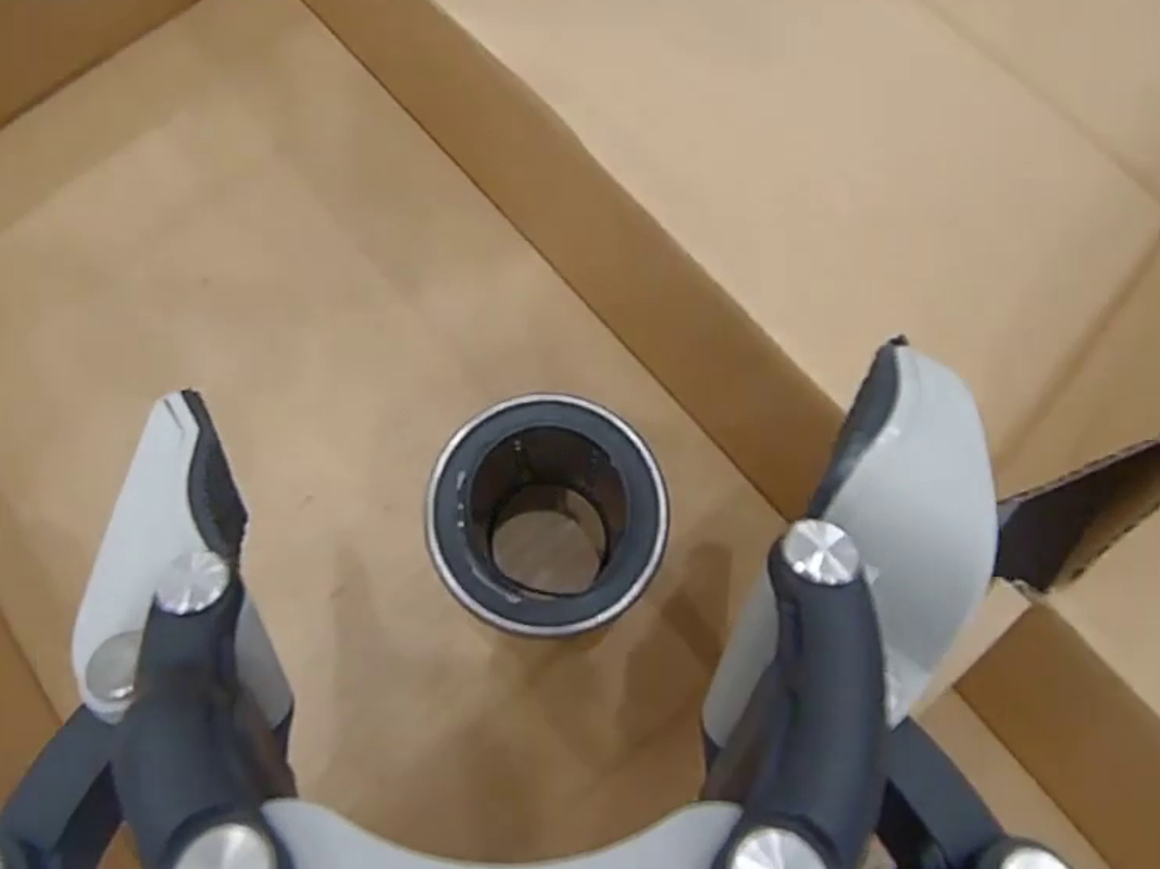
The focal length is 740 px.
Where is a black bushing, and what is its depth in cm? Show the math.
Position in the image: (531, 445)
Edge pixels: (426, 516), (667, 516)
Size in pixels = 667 - 426 = 241 px
Real size ≈ 5.0 cm
Distance = focal length * real size / size in pixels = 740 * 5.0 / 241 = 15.4 cm
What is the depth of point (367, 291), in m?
0.25
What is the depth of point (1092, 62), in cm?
27.0
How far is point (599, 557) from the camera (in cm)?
21.7
